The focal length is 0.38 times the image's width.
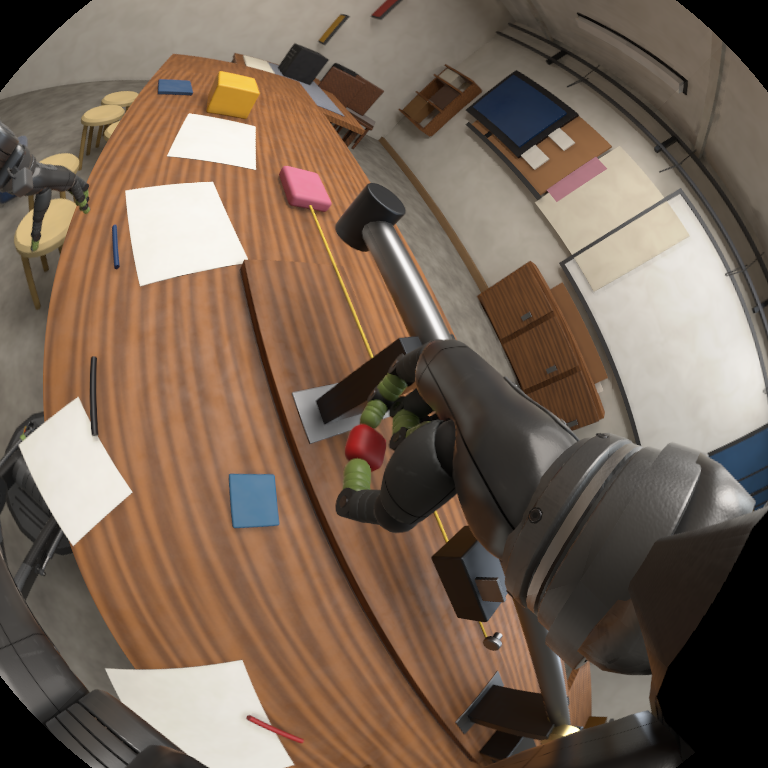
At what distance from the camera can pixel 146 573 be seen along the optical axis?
1.042 ft

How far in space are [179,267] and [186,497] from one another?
547mm

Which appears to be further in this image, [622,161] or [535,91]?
[535,91]

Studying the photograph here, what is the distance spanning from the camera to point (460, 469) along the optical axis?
8.4 centimetres

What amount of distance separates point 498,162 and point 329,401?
454.5 centimetres

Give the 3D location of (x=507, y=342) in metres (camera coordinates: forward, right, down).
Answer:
(3.403, 1.551, -0.521)

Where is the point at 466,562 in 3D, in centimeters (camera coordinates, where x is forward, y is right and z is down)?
(44.2, 14.9, 32.2)

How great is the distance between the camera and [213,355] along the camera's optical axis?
57.1 cm

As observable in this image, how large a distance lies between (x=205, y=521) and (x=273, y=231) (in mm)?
849

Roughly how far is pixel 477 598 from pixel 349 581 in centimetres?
28.9

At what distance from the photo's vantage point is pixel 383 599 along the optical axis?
21.49 inches

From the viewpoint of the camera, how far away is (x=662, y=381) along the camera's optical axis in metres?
2.265

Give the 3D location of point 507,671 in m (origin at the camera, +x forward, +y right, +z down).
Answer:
(0.641, 0.469, 1.092)

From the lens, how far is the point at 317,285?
2.599 ft

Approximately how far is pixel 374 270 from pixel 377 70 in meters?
5.137

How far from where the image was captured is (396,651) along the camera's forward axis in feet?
1.622

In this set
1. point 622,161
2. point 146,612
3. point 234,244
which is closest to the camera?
point 146,612

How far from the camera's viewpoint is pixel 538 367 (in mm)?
3165

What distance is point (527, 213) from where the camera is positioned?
10.289 feet

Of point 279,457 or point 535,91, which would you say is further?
point 535,91

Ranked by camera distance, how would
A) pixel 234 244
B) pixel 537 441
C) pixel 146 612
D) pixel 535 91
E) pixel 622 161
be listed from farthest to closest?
pixel 535 91, pixel 622 161, pixel 234 244, pixel 146 612, pixel 537 441

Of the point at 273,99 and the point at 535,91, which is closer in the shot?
the point at 273,99

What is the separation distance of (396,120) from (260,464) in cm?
643.0
